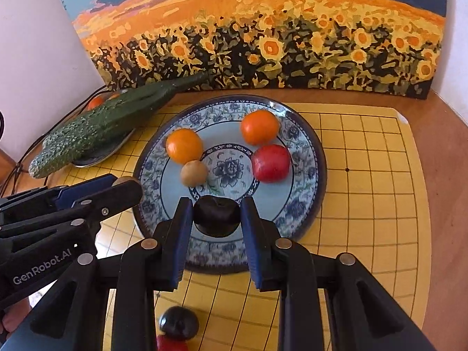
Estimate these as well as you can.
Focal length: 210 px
Quick one: the small tan fruit at column 193, row 173 or the dark fruit at column 179, row 321, which is farther out from the camera? Format: JSON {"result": "small tan fruit"}
Quick check: the small tan fruit at column 193, row 173 wider than 4 cm? Format: JSON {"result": false}
What's the as-the-crow-flies distance from the sunflower painting at column 252, row 18 to the yellow grid board at column 373, row 193? Answer in cm. Format: JSON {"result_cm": 20.2}
What's the distance to the dark plum from the camera position? Answer in cm. Format: JSON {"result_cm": 11.6}
